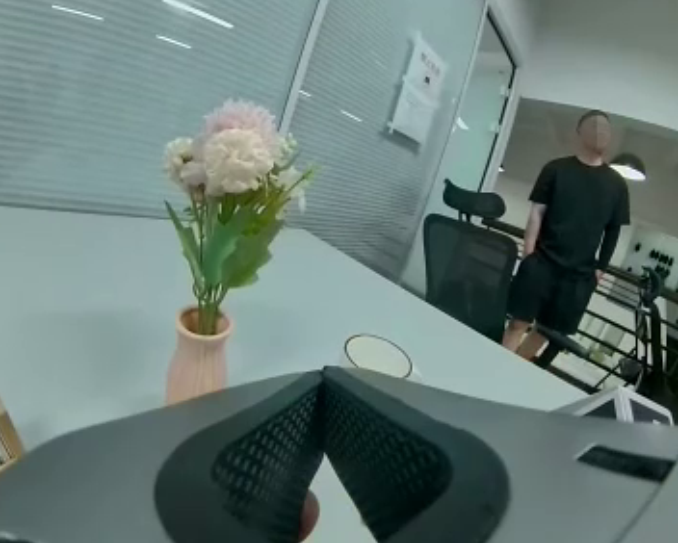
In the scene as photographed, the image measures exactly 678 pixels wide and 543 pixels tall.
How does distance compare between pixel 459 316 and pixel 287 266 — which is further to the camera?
pixel 459 316

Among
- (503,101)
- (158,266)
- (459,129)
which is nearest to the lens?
(158,266)

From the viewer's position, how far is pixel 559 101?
72.69 inches

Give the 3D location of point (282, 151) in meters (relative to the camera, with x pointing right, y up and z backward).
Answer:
(-0.045, 0.095, -0.213)

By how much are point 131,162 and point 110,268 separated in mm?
354

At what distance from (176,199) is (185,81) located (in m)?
0.33

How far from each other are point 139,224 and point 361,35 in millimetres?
1005

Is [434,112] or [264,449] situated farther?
[434,112]

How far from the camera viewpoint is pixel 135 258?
50.3cm

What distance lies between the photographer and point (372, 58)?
95.7 cm

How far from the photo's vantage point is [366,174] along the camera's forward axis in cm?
124.3

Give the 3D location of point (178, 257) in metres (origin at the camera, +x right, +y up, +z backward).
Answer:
(-0.343, 0.023, -0.574)

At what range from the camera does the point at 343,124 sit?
3.360 feet

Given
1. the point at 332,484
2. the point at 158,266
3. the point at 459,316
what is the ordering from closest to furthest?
the point at 332,484 < the point at 158,266 < the point at 459,316

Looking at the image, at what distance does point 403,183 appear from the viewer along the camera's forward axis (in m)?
1.47

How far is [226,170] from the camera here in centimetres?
16.8

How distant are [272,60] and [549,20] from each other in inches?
114.51

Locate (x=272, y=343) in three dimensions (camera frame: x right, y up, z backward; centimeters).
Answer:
(-9.9, -11.1, -43.5)

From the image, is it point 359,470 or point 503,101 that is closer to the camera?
point 359,470

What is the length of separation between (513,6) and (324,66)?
1958 mm

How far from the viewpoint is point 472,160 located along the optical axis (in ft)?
6.62

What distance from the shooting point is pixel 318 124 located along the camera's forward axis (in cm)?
95.4

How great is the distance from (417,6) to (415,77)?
338 millimetres
